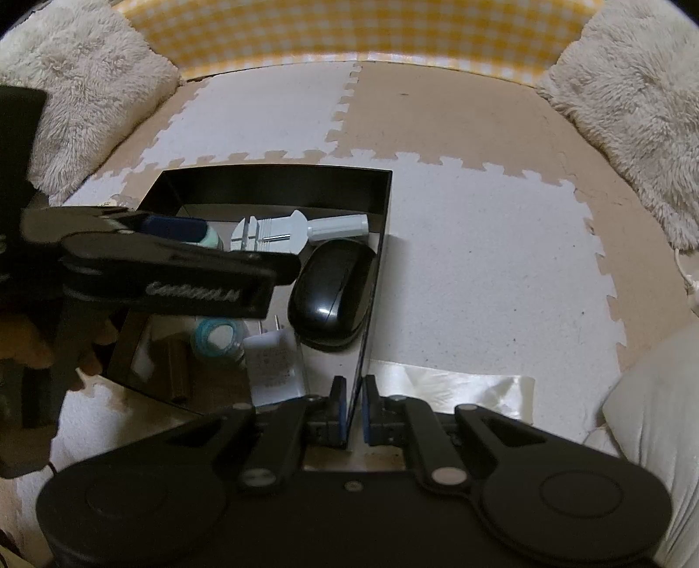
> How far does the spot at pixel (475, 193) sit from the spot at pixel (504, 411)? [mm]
205 mm.
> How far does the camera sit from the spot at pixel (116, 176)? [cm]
34.6 cm.
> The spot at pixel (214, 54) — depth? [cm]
44.0 cm.
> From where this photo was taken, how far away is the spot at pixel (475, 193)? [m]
0.288 m.
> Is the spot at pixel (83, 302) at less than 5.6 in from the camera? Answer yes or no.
Yes.
